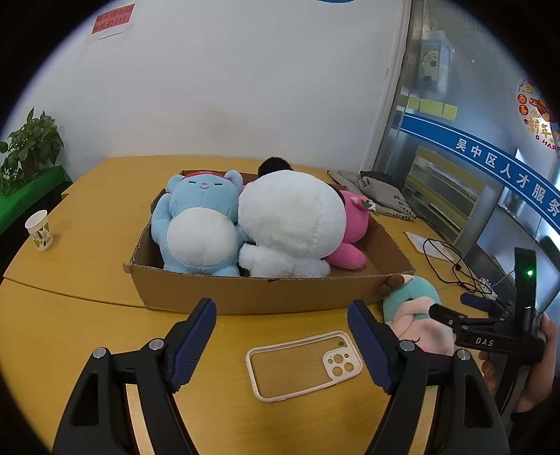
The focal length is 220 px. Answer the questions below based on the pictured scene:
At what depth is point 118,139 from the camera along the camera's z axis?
27.78 inches

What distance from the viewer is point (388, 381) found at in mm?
62

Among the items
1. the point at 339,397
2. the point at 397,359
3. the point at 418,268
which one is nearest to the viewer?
the point at 397,359

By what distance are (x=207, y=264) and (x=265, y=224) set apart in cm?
9.7

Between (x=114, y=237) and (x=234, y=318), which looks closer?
(x=234, y=318)

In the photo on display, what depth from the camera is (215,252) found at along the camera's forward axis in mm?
284

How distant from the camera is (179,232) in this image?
0.892 ft

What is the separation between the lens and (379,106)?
86.9cm

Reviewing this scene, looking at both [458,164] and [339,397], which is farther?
[458,164]

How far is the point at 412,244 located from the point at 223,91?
0.929 meters

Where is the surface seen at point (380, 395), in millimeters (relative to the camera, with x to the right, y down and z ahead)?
(140, 214, 222)

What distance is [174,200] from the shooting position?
0.292 m

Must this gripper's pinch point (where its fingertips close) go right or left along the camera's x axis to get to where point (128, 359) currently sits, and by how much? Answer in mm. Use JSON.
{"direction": "left", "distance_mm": 64}

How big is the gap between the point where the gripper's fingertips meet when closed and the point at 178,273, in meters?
0.147

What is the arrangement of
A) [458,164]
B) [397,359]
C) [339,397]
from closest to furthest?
[397,359] < [339,397] < [458,164]

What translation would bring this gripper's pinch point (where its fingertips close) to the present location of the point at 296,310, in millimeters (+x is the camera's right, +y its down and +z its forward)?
(25, 68, 187)

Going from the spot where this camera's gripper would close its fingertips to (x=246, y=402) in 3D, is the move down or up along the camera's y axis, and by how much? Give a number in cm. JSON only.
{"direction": "down", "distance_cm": 15.2}

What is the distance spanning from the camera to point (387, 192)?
2.676 ft

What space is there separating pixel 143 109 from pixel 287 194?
894 mm

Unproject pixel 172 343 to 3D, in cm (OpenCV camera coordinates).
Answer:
(-4.6, 4.2, 7.5)

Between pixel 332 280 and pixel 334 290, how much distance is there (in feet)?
0.086

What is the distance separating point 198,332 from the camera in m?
0.090

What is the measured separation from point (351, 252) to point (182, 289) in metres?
0.313

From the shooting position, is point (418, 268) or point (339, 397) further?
point (418, 268)

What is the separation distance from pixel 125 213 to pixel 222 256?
352 mm

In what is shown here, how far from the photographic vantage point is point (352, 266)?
0.409 metres

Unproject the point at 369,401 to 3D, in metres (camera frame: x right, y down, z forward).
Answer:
(0.119, 0.214, 0.213)
